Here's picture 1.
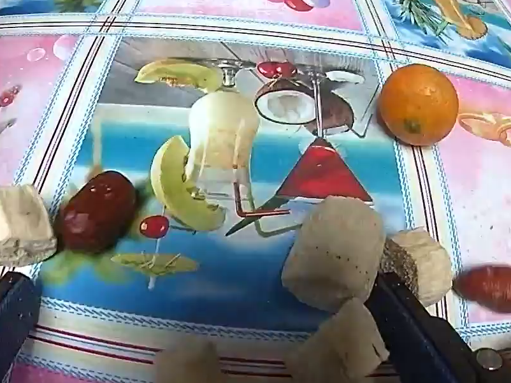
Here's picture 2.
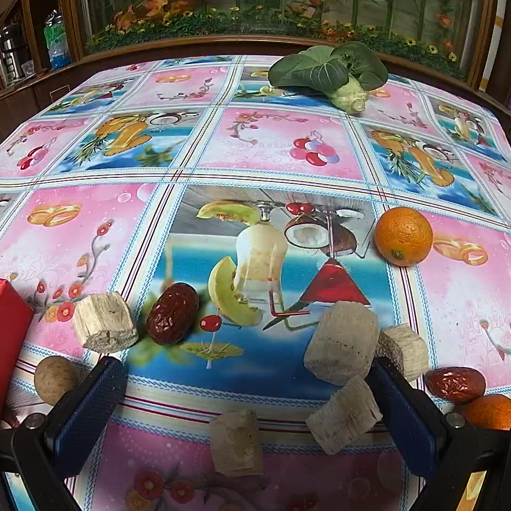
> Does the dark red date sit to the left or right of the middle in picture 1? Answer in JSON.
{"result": "left"}
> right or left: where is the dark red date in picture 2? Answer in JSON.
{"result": "left"}
